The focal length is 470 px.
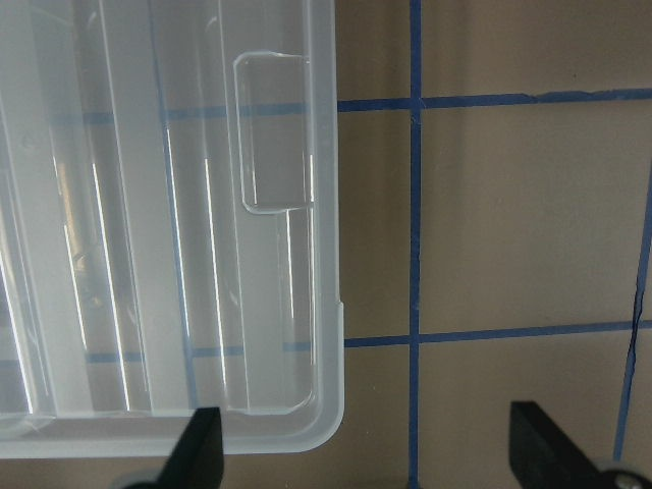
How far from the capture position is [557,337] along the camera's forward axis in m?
0.510

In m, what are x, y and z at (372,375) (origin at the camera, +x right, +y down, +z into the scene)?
(0.048, 0.141, 0.512)

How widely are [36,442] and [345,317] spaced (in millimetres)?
286

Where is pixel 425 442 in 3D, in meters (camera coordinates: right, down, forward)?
(0.110, 0.225, 0.537)

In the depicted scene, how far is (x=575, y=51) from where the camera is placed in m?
0.435

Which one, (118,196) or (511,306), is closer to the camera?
(118,196)

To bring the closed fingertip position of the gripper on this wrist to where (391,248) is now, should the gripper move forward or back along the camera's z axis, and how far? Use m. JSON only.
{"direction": "forward", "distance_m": 0.315}

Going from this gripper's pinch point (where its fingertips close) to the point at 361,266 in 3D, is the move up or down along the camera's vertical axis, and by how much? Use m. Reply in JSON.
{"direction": "up", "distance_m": 0.036}

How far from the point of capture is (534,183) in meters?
0.465

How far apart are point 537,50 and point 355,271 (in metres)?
0.267

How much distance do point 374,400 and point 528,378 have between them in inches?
6.75

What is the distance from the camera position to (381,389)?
51.7cm

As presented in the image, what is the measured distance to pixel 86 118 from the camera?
42.9 cm

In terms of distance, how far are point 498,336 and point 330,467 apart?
0.240 metres

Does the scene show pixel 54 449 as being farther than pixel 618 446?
No

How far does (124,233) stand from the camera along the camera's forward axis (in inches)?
18.05

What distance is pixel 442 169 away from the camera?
1.501 feet

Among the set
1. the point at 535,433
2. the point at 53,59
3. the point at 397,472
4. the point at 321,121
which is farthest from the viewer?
the point at 397,472

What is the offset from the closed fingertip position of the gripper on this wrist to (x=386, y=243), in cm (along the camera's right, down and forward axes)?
(4.7, -5.8, 31.4)

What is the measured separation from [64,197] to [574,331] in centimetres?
53.5

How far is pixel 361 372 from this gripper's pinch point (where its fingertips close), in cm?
36.0

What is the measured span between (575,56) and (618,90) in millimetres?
55

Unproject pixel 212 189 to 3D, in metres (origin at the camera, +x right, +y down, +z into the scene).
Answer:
(-0.110, -0.052, 0.452)

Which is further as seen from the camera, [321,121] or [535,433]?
[321,121]

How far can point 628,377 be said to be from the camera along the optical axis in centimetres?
52.7

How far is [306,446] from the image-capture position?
14.05 inches

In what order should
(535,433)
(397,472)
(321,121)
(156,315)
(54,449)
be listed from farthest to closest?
1. (397,472)
2. (156,315)
3. (54,449)
4. (321,121)
5. (535,433)
